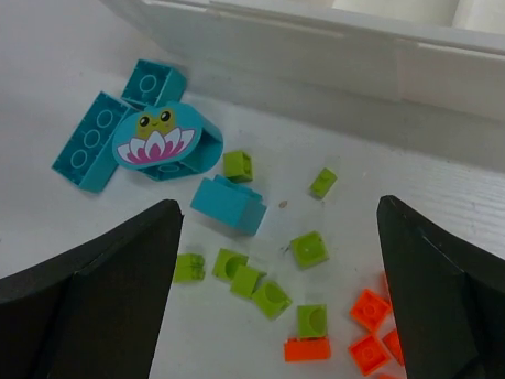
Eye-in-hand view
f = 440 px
Input: Would moving the gripper left take it away from the block located at (x=228, y=203)? Answer yes or no.
Output: No.
Input: Is the straight-line separation between the teal bricks located at (x=88, y=142) and the gripper's fingertips more than 100 mm? Answer yes or no.
Output: Yes.
Input: Would you say the orange bricks located at (x=371, y=307) sits to the left of the claw? Answer yes or no.
Output: No.
Input: in the photo, which way should the gripper shift sideways to get out of the way of the tray located at (x=303, y=49)?
Output: Left.
Input: For moving the scattered legos to the tray located at (x=303, y=49), state the direction in the image: up or down.
Output: Up.
